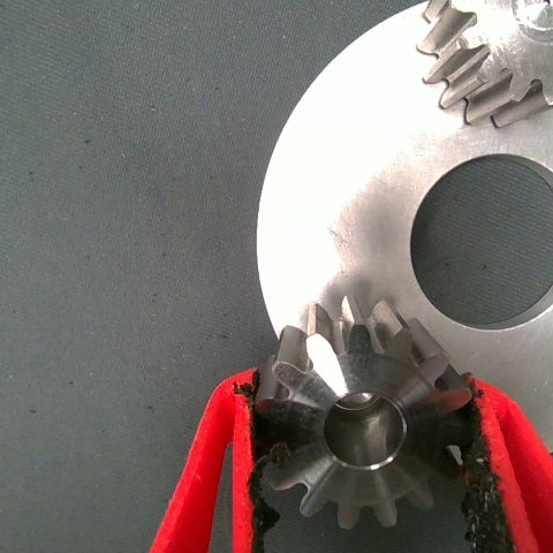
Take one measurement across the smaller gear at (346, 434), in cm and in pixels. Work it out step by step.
Real size ≈ 4.4 cm
Edge pixels: (301, 508), (417, 322)
Apparent size = √((417 - 301)² + (508 - 322)²) = 219 px
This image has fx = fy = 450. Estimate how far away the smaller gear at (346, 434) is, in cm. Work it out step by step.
Depth = focal length · real size / apparent size = 450 · 4.4 / 219 = 9.0 cm
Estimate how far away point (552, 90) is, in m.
0.102
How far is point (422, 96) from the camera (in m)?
0.128
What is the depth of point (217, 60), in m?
0.129
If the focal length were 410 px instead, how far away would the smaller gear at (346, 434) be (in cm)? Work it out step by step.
Depth = focal length · real size / apparent size = 410 · 4.4 / 219 = 8.2 cm
